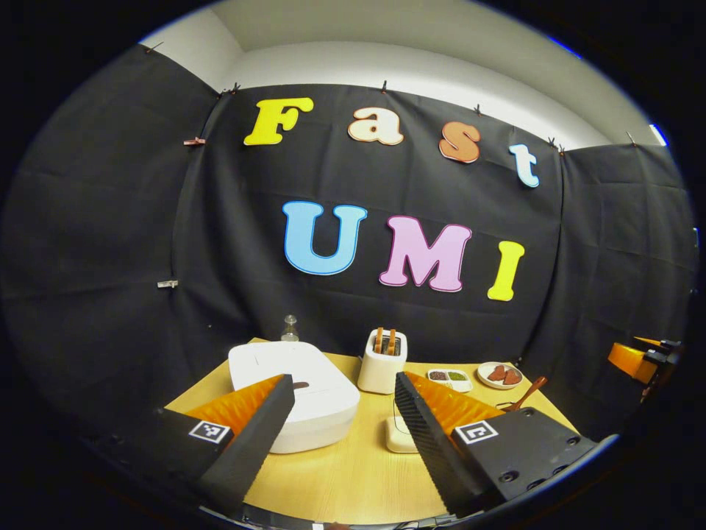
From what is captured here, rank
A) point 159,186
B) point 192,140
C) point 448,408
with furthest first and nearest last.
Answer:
point 192,140 > point 159,186 > point 448,408

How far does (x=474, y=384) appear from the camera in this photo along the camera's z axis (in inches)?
26.20

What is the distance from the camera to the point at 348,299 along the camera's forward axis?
899 mm

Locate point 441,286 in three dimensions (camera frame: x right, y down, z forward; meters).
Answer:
(0.349, 0.095, 0.875)

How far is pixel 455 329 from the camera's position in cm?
87.7

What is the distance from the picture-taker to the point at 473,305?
0.869 m

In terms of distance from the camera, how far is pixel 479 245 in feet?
2.799

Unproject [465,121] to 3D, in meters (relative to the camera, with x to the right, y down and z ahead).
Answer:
(0.531, -0.757, 0.809)

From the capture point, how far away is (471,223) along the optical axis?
0.844 m

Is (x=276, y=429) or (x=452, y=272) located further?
(x=452, y=272)

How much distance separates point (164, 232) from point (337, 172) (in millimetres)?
768

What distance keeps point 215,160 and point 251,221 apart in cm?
37.6

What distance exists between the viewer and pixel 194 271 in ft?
2.769

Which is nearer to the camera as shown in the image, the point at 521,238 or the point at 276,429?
the point at 276,429

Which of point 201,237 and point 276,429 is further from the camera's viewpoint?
point 201,237

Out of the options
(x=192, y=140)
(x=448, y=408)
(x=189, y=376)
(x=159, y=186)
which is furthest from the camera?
(x=189, y=376)

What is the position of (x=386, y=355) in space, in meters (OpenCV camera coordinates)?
(0.095, 0.283, 0.605)

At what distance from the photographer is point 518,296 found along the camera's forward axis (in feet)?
2.762

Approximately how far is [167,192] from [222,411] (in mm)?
1022

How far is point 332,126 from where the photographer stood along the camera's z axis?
833 mm

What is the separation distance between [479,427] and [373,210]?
86.9 cm

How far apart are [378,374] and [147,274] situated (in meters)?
0.926

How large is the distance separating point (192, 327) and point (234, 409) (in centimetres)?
104.3
